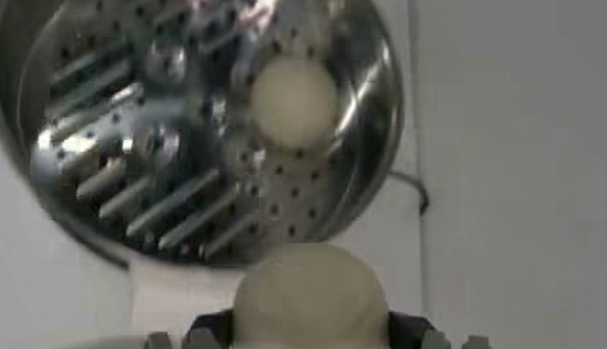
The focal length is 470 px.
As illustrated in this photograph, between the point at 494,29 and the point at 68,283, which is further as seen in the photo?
the point at 494,29

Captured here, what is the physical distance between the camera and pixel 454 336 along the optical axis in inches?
22.94

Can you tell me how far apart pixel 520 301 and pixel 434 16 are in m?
0.444

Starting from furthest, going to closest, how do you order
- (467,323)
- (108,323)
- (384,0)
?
(384,0), (467,323), (108,323)

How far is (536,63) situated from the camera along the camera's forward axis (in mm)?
798

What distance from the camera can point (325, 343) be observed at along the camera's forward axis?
21.1 centimetres

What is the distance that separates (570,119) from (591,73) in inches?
4.31

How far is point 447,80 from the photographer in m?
0.723

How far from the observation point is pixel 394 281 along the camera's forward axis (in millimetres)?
583

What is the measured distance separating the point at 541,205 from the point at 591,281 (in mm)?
131

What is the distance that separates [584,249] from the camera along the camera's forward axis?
2.299 feet

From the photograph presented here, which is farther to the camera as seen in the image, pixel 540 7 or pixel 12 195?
pixel 540 7

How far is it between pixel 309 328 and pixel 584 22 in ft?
2.877

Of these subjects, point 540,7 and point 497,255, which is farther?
point 540,7

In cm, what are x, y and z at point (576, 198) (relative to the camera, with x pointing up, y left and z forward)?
(-3.7, -41.7, 72.8)

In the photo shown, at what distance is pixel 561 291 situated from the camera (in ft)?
2.174

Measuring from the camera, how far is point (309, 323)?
0.214m

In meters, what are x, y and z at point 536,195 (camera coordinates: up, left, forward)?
(-0.032, -0.345, 0.706)

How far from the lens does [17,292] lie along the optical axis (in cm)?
44.4

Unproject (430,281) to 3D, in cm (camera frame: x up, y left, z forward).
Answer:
(-13.7, -16.1, 59.6)

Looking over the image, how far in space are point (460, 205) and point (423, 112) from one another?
14.1 centimetres

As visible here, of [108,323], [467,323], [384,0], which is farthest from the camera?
[384,0]

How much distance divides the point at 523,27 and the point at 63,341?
819mm
